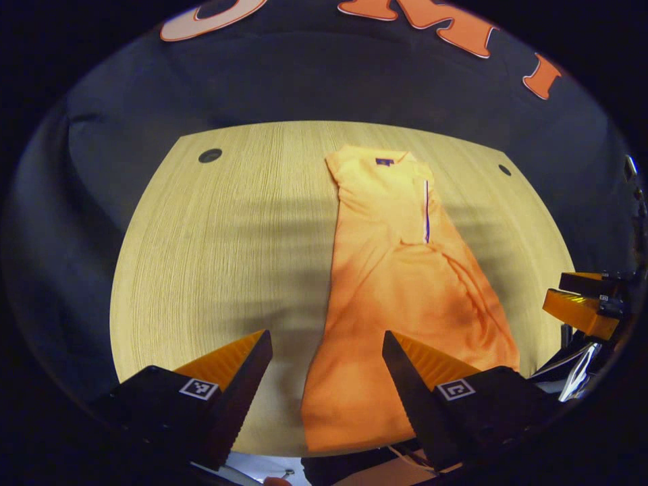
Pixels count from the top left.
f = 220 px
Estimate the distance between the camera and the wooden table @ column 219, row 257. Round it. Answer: 12 inches
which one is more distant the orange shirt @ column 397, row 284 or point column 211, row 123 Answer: point column 211, row 123
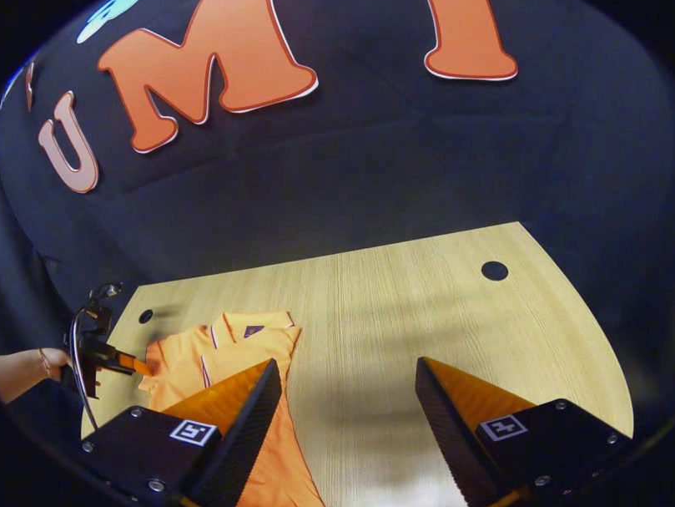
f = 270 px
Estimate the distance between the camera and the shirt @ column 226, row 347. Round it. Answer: 17 inches
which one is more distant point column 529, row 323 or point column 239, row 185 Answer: point column 239, row 185
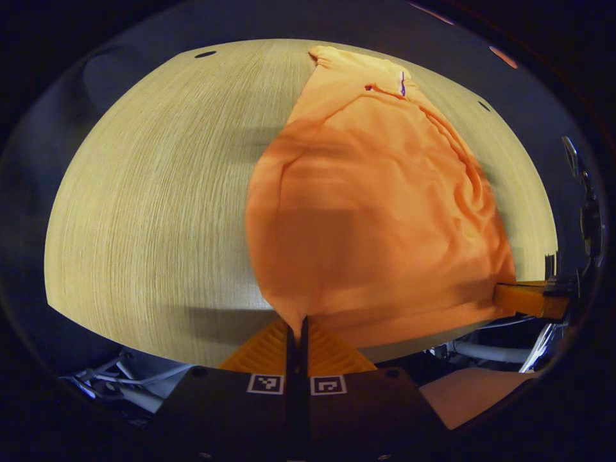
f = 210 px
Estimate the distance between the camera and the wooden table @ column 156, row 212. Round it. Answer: 6 inches
